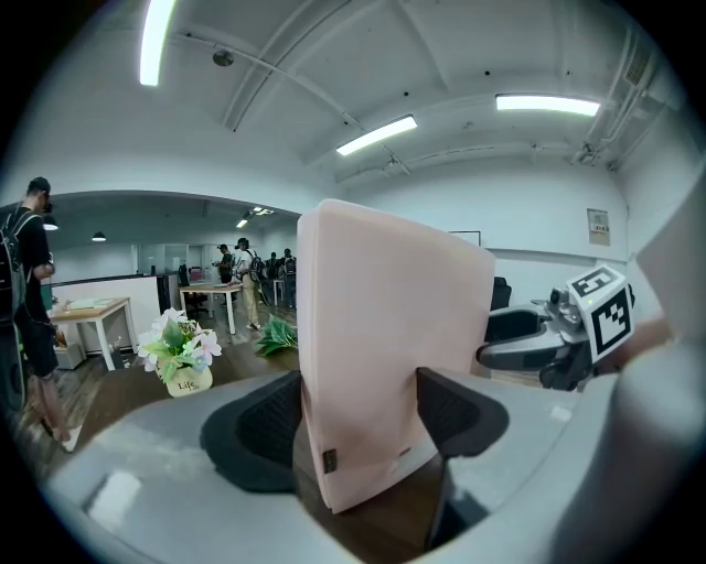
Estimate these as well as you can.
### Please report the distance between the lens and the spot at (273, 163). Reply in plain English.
Seen from the camera, the spot at (273, 163) lies at a depth of 8 ft.

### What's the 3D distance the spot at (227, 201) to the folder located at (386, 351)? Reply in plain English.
The 3D distance between the spot at (227, 201) and the folder located at (386, 351) comes to 10 ft.

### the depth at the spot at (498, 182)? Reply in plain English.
The estimated depth of the spot at (498, 182) from the camera is 6 ft.

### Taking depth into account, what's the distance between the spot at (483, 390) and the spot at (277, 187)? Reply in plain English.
Measured point to point, the spot at (483, 390) and the spot at (277, 187) are 11 ft apart.

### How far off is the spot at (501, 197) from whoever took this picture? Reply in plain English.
The camera is separated from the spot at (501, 197) by 6 ft.

